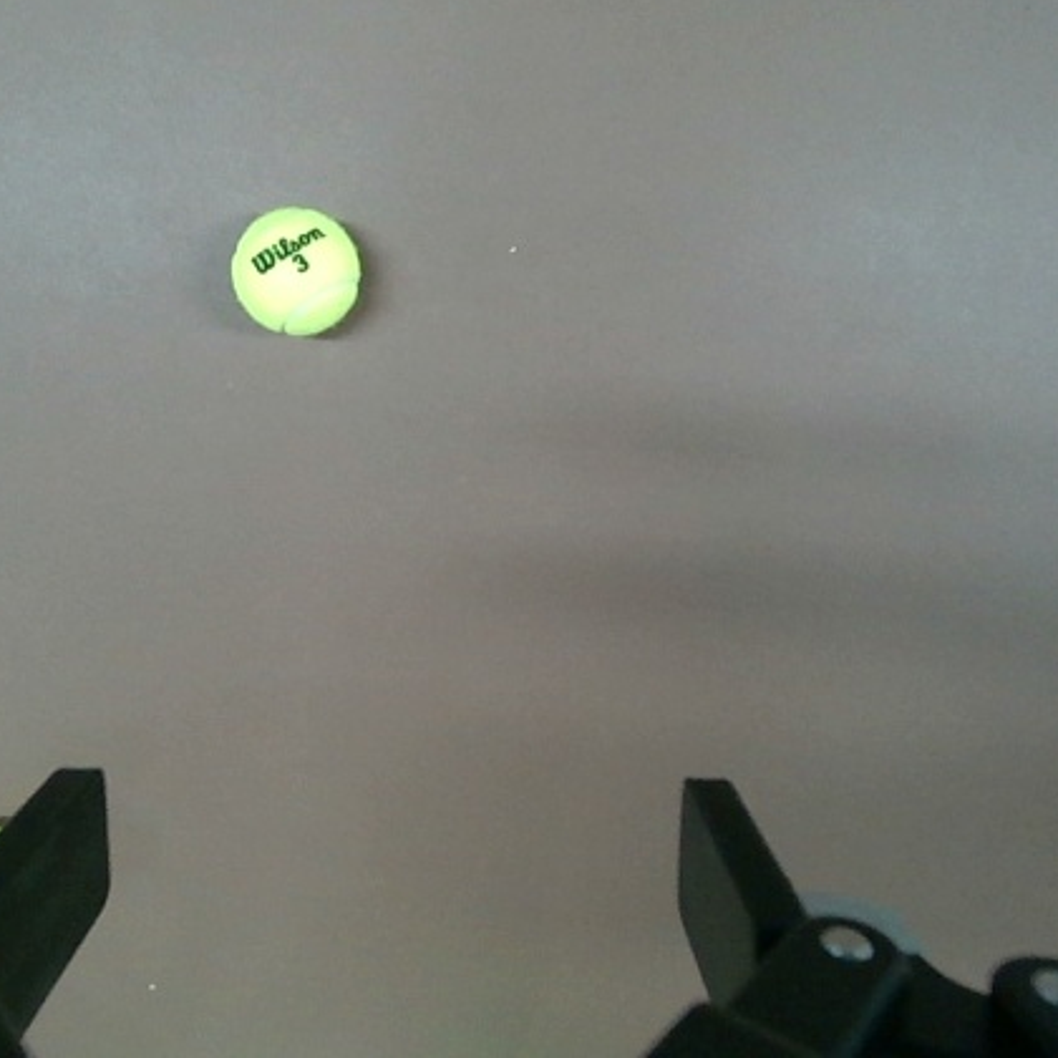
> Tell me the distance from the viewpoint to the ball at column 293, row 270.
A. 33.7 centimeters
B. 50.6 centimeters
B
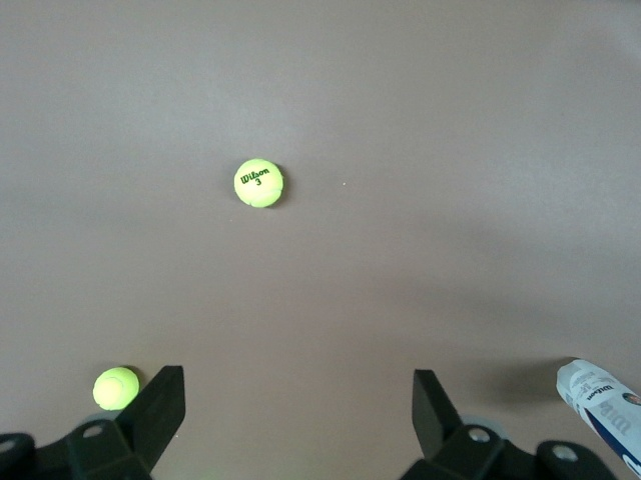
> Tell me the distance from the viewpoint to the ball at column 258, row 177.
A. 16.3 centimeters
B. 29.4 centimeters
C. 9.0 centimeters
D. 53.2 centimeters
D
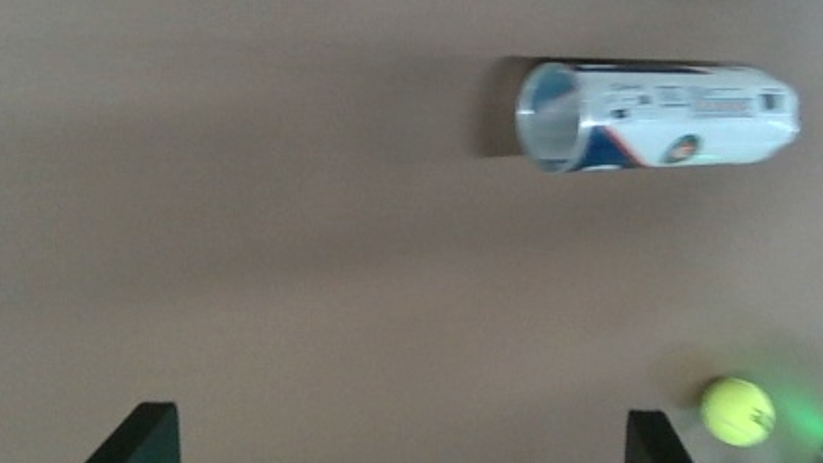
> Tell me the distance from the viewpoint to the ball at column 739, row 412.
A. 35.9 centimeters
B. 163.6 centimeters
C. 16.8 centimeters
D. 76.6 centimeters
D
